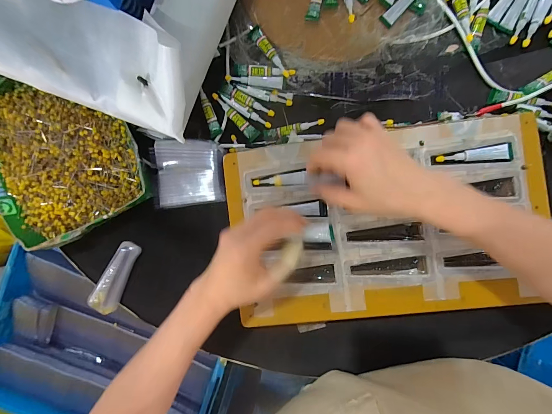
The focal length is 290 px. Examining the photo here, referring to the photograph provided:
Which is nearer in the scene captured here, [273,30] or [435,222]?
[435,222]

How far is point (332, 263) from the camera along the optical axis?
362 mm

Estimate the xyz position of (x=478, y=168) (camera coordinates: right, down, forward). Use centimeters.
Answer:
(24.7, -4.7, 35.2)

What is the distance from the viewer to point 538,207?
34.5cm

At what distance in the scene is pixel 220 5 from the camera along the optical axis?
372 millimetres

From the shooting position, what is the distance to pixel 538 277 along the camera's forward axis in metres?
0.255

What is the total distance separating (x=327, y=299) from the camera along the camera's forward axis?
1.187ft

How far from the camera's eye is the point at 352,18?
0.387 m

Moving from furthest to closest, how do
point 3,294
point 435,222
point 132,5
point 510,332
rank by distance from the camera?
point 3,294
point 510,332
point 132,5
point 435,222

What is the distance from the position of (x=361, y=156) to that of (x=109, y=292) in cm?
38.5

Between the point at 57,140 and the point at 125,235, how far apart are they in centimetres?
16.3

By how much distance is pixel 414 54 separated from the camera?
0.399 meters

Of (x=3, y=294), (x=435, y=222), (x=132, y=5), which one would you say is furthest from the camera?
(x=3, y=294)

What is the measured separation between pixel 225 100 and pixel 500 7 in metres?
0.392

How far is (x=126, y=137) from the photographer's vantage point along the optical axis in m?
0.426

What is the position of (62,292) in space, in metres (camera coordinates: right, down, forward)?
(-0.463, 0.187, 0.627)

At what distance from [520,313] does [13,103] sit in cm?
76.4

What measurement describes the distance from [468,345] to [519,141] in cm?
26.6

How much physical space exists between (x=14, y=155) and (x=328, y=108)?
1.486 ft

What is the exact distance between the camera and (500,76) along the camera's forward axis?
39.1 centimetres

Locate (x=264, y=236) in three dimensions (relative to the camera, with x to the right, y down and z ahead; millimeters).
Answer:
(-11, 28, 270)

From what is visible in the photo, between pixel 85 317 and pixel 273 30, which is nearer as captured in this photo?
pixel 273 30

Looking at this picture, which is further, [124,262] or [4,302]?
[4,302]
